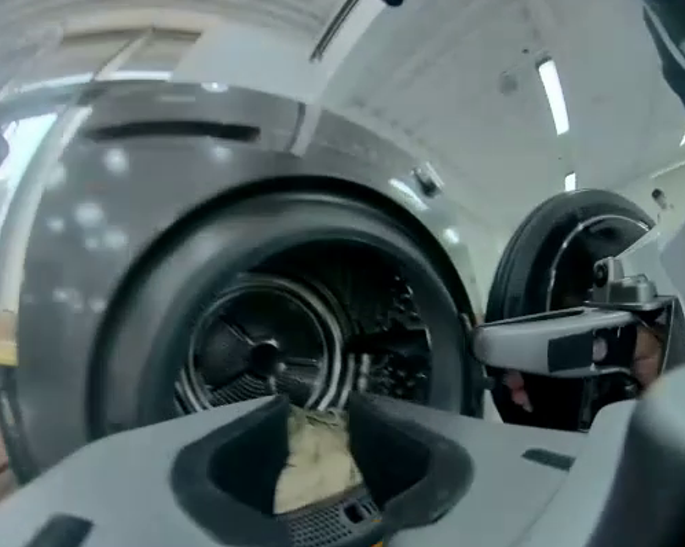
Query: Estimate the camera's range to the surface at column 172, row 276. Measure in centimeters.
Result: 12.2 cm
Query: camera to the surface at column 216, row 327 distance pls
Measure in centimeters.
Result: 51.4 cm
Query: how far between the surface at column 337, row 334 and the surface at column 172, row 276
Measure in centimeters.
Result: 60.9 cm
